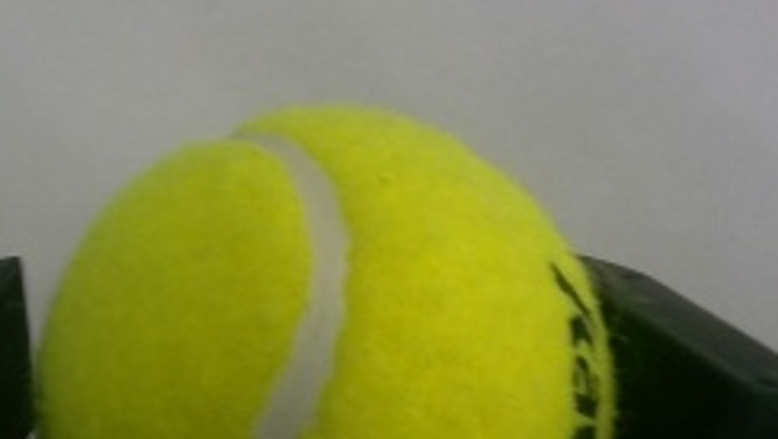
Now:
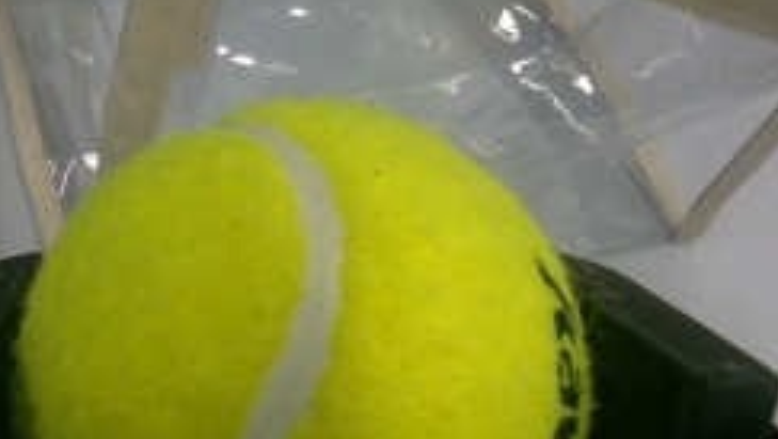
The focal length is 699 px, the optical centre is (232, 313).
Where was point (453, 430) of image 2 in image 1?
moved
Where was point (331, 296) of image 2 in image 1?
moved
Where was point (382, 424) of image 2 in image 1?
moved
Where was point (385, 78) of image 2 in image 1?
out of view
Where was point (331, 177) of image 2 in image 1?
moved
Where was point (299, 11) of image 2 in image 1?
out of view
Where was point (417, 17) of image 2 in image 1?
out of view
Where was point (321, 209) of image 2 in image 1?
moved
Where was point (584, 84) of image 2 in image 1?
out of view
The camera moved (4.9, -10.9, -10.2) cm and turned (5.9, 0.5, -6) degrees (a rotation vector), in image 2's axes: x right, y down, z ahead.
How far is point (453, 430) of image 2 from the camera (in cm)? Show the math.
Same point in image 1: it moved, so can't triangulate
Depth ≈ 6.4 cm
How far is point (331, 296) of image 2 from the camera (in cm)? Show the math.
Same point in image 1: it moved, so can't triangulate
Depth ≈ 6.4 cm
